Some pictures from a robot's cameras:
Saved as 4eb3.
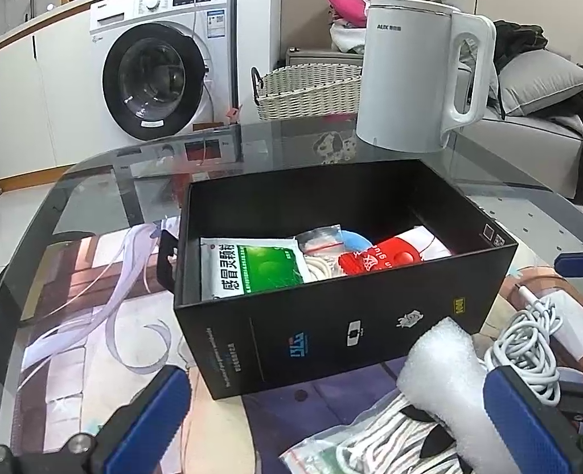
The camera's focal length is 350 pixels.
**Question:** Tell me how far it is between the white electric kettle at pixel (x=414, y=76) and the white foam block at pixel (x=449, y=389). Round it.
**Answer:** 0.42 m

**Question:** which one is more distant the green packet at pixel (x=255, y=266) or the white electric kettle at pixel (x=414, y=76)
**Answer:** the white electric kettle

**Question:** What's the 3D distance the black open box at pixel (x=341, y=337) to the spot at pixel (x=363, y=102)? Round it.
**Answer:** 0.42 m

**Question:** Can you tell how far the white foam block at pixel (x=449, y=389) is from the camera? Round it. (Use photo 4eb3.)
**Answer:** 0.12 m

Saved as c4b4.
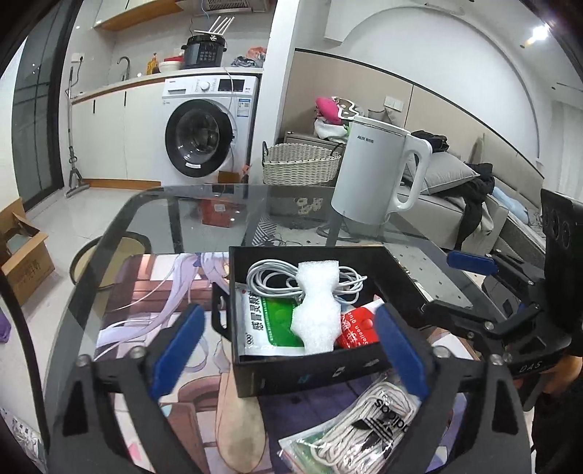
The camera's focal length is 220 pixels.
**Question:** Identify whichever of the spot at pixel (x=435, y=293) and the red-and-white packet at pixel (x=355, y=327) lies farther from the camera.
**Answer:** the spot at pixel (x=435, y=293)

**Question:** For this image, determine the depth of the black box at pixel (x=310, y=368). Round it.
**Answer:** 0.14 m

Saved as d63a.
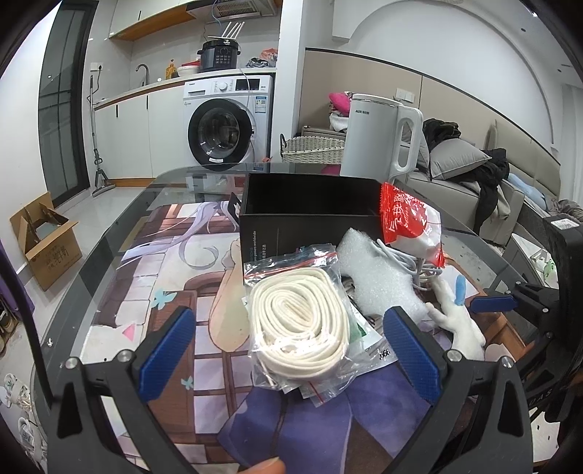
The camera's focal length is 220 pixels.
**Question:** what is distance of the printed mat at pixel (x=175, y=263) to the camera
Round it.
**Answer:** 0.23 m

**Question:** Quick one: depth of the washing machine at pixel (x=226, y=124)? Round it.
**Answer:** 1.33 m

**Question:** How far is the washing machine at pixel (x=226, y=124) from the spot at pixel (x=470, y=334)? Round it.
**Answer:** 1.59 m

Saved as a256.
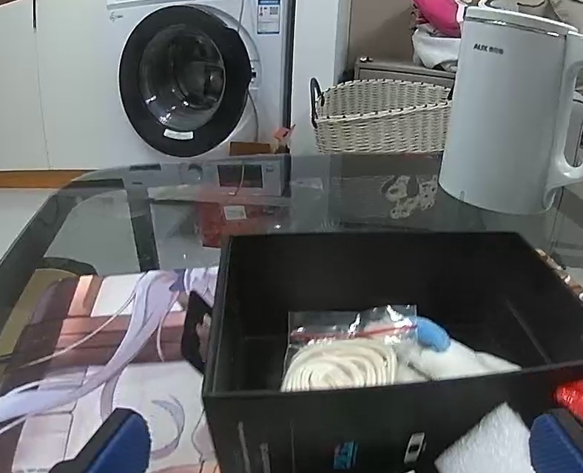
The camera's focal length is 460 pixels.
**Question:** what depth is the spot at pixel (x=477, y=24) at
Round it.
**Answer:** 0.42 m

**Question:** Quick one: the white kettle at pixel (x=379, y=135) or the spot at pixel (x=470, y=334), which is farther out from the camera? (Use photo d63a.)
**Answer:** the white kettle at pixel (x=379, y=135)

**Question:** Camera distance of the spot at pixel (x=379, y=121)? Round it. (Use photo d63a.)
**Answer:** 0.42 m

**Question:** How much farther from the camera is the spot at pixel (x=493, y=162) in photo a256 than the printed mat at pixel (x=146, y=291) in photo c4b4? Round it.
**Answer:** 0.24 m

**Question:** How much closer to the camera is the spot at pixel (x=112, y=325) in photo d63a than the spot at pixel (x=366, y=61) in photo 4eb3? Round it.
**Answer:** 0.32 m

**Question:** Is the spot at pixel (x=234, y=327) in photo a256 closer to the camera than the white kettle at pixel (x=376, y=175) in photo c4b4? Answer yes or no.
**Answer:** yes

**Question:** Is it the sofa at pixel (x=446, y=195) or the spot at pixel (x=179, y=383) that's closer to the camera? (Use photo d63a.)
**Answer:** the spot at pixel (x=179, y=383)

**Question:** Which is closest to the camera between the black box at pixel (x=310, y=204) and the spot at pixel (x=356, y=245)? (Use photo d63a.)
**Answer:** the spot at pixel (x=356, y=245)

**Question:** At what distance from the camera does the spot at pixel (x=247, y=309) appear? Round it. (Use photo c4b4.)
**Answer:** 0.20 m

